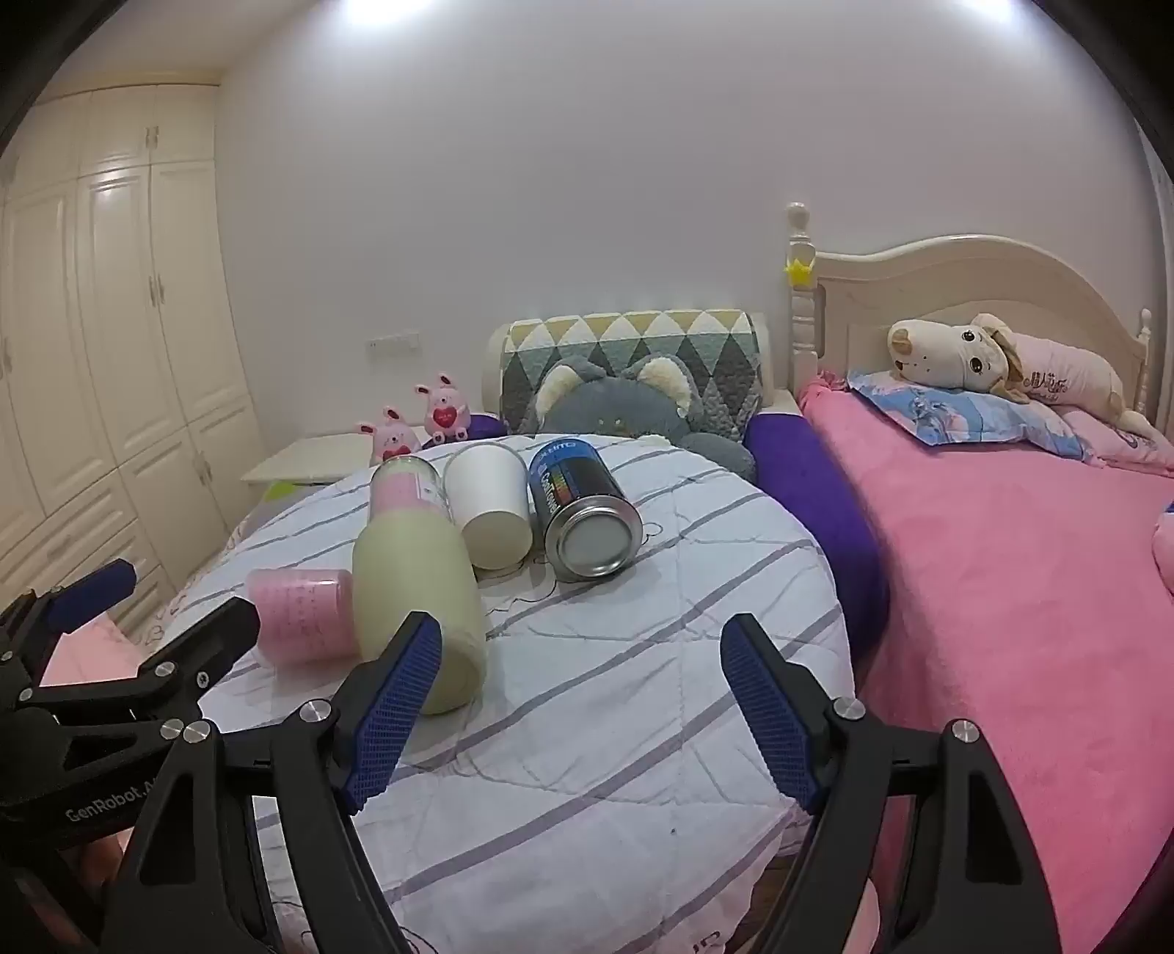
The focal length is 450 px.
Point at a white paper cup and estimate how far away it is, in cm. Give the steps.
Position in the image: (486, 492)
Opposite edges: (450, 508), (528, 502)
Apparent span = √((528 − 450)² + (508 − 502)²) = 78 px
Real span ≈ 5.7 cm
Distance from the camera = focal length × real span / apparent span = 450 × 5.7 / 78 = 32.9 cm
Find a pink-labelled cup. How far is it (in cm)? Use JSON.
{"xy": [303, 607], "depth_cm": 22.5}
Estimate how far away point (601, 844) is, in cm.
14.0
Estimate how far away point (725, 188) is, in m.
0.928
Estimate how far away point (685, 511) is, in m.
0.357
